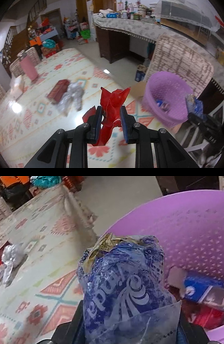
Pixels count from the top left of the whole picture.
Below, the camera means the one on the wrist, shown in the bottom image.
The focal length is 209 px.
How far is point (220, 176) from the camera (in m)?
0.454
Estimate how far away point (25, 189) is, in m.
2.563
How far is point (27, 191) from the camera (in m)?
2.580
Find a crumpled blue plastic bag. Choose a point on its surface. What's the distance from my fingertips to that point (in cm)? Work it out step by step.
Where the fingertips would meet: at (129, 309), depth ≈ 12.9 cm
Crumpled blue plastic bag: at (128, 306), depth ≈ 9.3 cm
Ahead = object depth − fingertip depth = 9.3 − 12.9 = -3.6 cm
Right of the fingertips ≈ -0.1 cm
Down from the fingertips ≈ -1.2 cm
Distance = √(ahead² + right² + down²) = √((-3.6)² + (-0.1)² + (-1.2)²) = 3.8 cm
